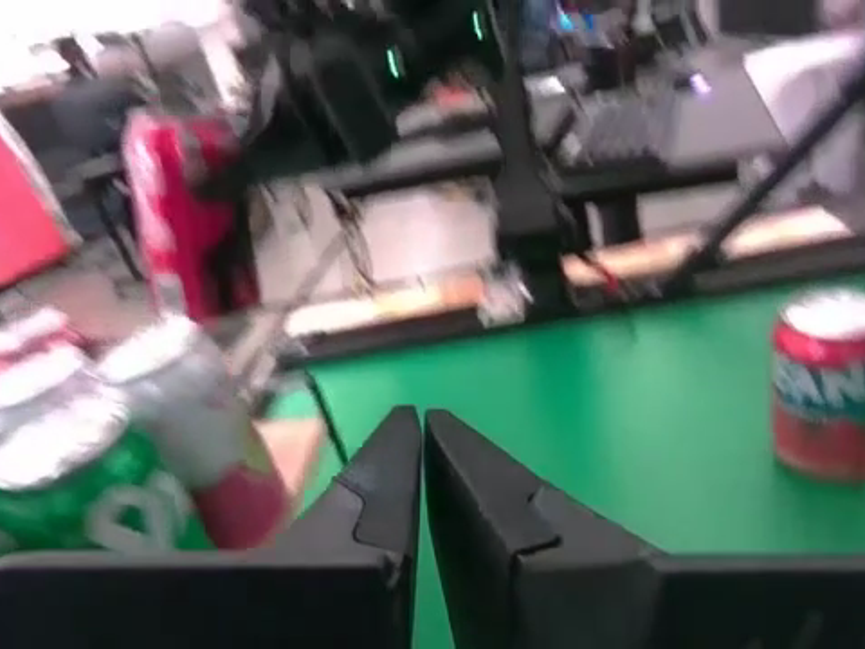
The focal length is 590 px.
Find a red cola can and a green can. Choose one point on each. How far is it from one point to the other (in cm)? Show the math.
Red cola can: pixel (833, 327), depth ≈ 37.0 cm
Green can: pixel (80, 487), depth ≈ 20.6 cm
Difference across the image ≈ 40.5 cm
Depth difference = 37.0 - 20.6 = 16.4 cm
Total distance = sqrt(difference across the image^2 + depth difference^2) = sqrt(40.5^2 + 16.4^2) = 43.7 cm
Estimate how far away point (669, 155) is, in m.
0.912
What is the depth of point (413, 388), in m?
0.681
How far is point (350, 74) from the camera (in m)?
0.268
